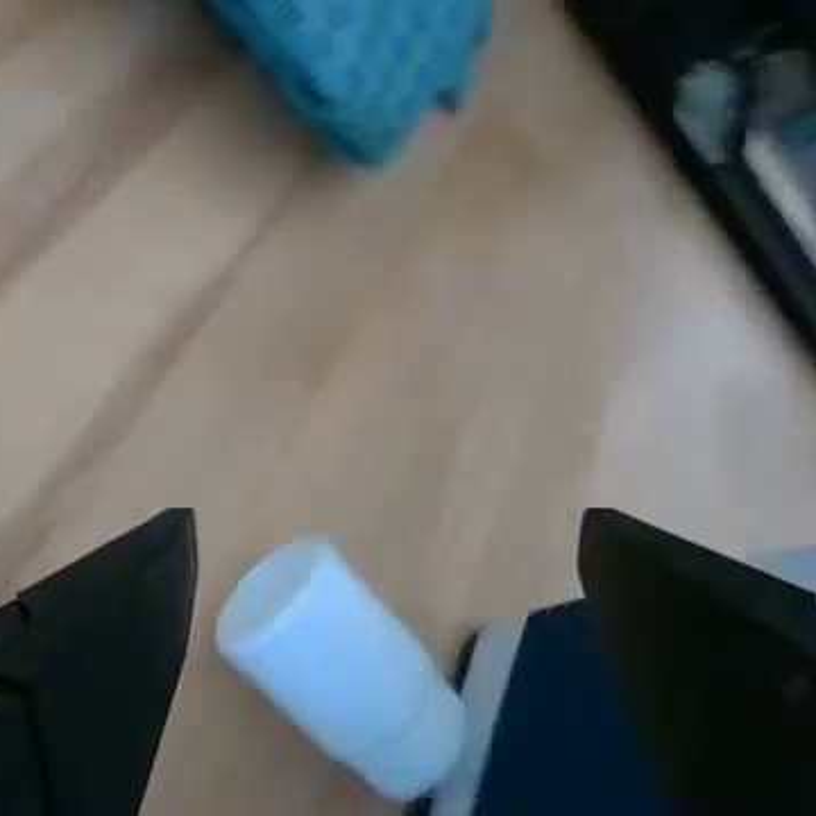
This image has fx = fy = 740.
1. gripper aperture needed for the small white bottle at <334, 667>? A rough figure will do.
0.04 metres
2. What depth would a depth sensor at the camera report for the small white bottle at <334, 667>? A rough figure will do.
0.19 metres
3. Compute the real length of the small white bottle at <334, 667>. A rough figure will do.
0.08 metres
